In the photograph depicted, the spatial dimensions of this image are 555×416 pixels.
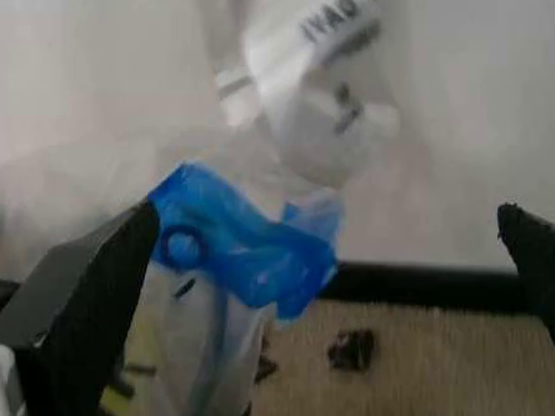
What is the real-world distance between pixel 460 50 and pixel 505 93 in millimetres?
54

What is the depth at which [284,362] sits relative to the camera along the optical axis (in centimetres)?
52.8

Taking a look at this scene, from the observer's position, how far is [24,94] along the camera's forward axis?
656 millimetres

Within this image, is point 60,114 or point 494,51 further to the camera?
point 60,114

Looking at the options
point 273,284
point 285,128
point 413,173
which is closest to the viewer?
point 273,284

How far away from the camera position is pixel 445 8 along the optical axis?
37.7 cm

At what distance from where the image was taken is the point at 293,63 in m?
0.360

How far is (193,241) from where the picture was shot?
0.222 m

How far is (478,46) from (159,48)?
14.58 inches

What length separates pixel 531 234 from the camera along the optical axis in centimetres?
10.4

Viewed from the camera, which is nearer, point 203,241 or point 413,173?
point 203,241

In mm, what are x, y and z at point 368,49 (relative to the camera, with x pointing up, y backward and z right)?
(113, -382, 86)

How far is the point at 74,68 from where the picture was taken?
1.934 feet

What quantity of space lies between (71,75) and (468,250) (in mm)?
571

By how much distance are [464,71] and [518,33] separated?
0.167 feet

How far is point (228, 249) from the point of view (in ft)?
0.736

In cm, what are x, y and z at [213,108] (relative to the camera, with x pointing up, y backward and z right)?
(9.7, -52.6, -8.3)

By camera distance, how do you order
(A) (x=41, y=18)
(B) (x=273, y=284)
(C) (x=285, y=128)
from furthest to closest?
(A) (x=41, y=18) → (C) (x=285, y=128) → (B) (x=273, y=284)

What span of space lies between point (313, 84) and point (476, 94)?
17.0 centimetres

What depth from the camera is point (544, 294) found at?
0.101 metres

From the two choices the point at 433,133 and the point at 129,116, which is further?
the point at 129,116

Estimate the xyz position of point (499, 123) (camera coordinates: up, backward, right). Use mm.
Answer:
(64, -401, 223)

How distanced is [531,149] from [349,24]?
0.208 meters
